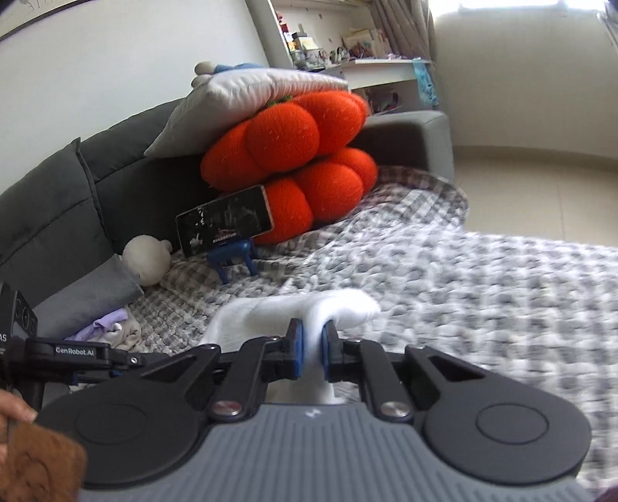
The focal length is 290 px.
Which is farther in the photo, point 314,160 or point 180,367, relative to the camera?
point 314,160

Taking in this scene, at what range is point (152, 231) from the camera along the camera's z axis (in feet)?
2.100

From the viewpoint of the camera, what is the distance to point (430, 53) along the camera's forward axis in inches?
56.74

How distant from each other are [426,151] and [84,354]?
2.094 feet

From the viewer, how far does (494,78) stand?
128.5 centimetres

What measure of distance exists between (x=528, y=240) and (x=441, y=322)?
18.5 cm

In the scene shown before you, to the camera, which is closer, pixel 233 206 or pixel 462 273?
pixel 462 273

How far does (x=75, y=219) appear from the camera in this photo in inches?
20.36

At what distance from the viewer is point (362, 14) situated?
143.9 cm

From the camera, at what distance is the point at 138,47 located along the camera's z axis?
693mm

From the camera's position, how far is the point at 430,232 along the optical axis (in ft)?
1.196

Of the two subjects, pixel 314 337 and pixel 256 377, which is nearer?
pixel 256 377

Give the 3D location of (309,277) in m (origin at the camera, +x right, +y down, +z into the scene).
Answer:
(-0.001, 0.026, 0.360)

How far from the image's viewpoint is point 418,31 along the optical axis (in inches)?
52.26

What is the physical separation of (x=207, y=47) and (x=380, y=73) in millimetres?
781

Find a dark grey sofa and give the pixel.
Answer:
(50,201)

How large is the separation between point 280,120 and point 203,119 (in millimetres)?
149

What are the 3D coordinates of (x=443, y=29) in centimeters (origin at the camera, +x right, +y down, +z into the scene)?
(87.5, -149.9, 129.2)
